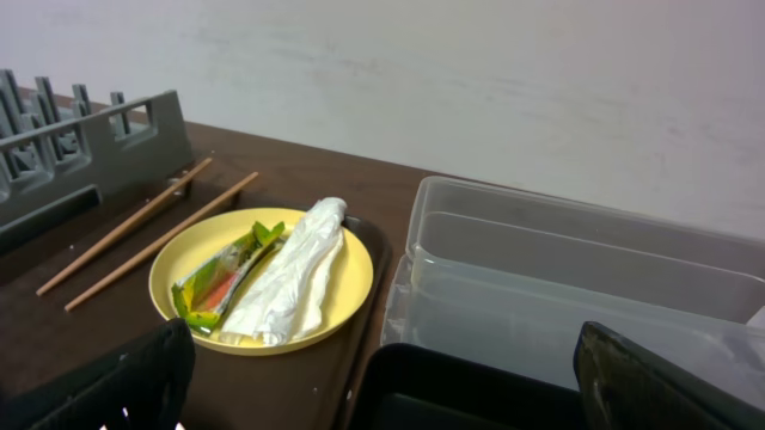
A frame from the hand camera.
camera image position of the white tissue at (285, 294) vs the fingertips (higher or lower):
higher
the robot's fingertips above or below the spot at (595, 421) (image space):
above
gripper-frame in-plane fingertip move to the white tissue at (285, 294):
left by 0.074 meters and down by 0.110 meters
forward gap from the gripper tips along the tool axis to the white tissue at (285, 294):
0.174 meters
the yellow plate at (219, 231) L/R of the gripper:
left
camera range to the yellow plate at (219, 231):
0.387 meters
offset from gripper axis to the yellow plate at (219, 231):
left by 0.161 meters and down by 0.106 meters
